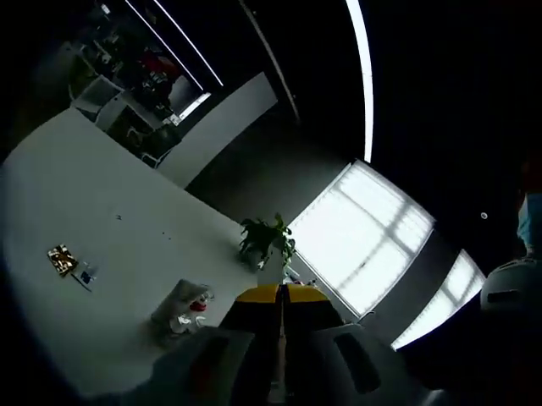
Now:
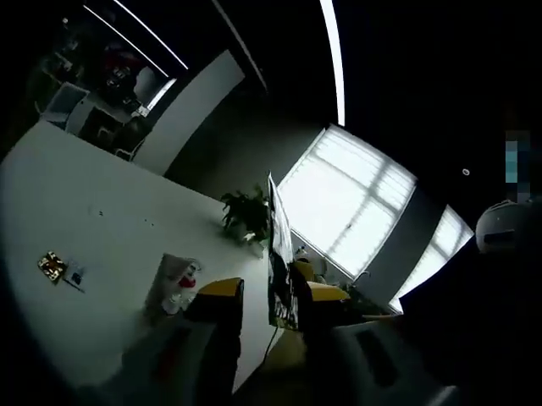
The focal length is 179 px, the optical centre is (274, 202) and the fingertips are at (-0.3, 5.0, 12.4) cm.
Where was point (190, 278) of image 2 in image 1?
[201, 303]
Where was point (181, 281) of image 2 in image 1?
[192, 304]
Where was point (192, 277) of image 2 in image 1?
[204, 303]
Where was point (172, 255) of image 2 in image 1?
[187, 281]
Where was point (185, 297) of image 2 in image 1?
[194, 319]
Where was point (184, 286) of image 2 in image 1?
[194, 309]
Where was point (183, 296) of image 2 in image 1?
[192, 318]
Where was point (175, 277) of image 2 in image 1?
[188, 300]
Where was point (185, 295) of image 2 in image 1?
[193, 318]
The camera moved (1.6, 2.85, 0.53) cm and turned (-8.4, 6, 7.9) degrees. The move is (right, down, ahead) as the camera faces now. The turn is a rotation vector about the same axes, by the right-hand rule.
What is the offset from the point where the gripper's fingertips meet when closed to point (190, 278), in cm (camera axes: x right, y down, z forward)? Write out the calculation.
In image 1: (201, 303)
Lens distortion: too large to triangulate
Estimated depth ~ 30.2 cm
Right of the camera ~ -16.6 cm
Down from the camera ~ 15.0 cm
Offset = (right, down, depth) - fingertips = (-16.6, 15.0, 30.2) - (-0.3, 5.0, 12.4) = (-16.3, 10.0, 17.8) cm
If I closed now, would that point be between the fingertips? no
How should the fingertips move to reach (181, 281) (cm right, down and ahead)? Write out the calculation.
In image 1: (192, 304)
Lens distortion: too large to triangulate
Estimated depth ~ 28.6 cm
Right of the camera ~ -17.8 cm
Down from the camera ~ 15.1 cm
Offset = (right, down, depth) - fingertips = (-17.8, 15.1, 28.6) - (-0.3, 5.0, 12.4) = (-17.5, 10.1, 16.2) cm
If I closed now, would that point be between the fingertips? no
